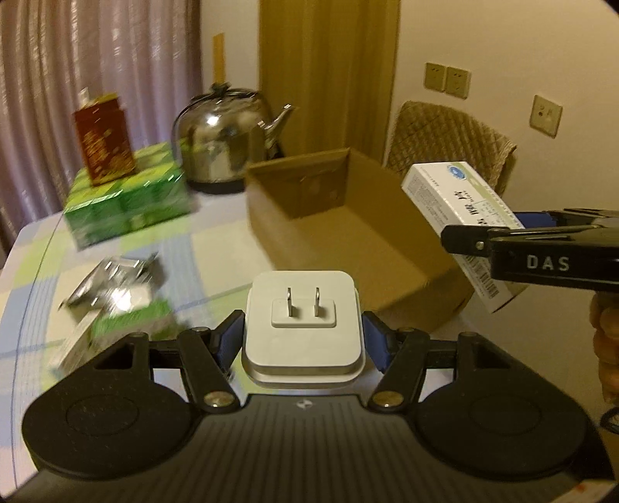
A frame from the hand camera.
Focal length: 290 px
Q: So how far away from us is the green box at pixel x=128, y=325 in this picture? (Unit: cm)
A: 28.6 cm
Q: What's the camera's distance to the green pack at pixel x=128, y=201? (Unit: cm)
A: 47.2 cm
Q: Does this frame include the red carton?
A: yep
Q: The medicine box vs the point at x=65, y=179: is the first one nearer the camera?
A: yep
Q: distance camera the point at x=204, y=374
(Unit: cm)
A: 7.0 cm
Q: depth from camera for the point at x=198, y=305
(Unit: cm)
A: 38.5 cm
